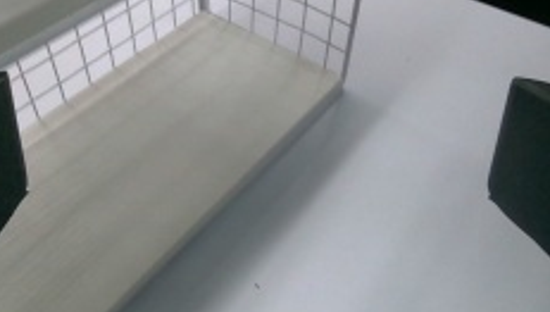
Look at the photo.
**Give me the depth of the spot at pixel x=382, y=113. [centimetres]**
Relative to the camera, the spot at pixel x=382, y=113 sits at a depth of 41.9 centimetres.

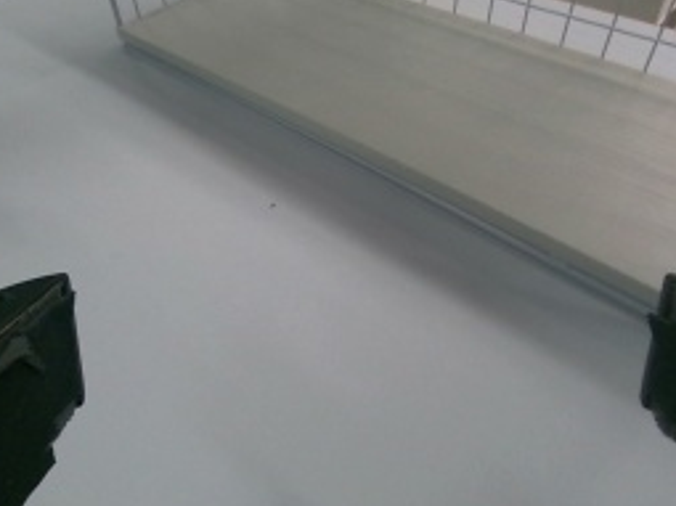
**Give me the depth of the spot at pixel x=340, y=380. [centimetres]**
Relative to the camera, the spot at pixel x=340, y=380 sits at a depth of 22.2 centimetres.

